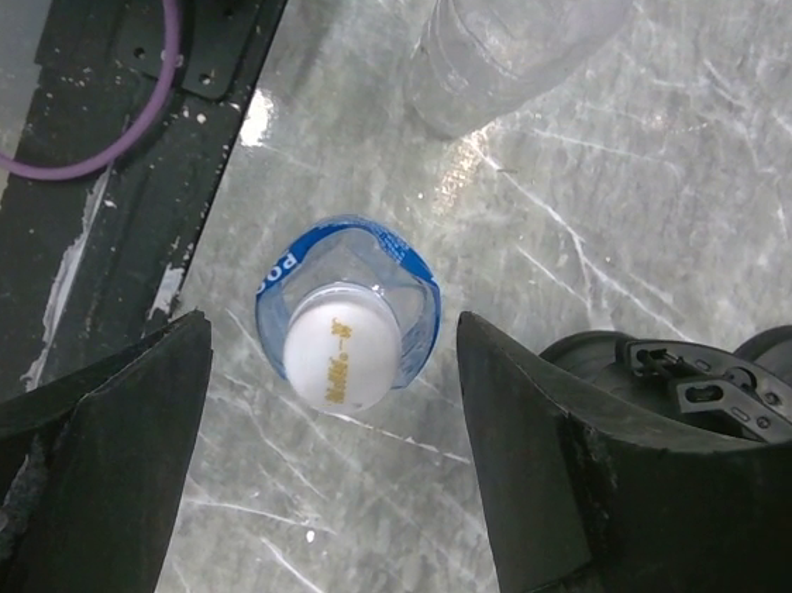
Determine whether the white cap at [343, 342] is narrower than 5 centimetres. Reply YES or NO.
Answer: YES
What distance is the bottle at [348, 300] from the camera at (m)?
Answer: 0.135 metres
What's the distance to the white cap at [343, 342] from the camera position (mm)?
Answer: 135 millimetres
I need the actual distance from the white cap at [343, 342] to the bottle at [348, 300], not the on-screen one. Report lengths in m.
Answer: 0.010 metres
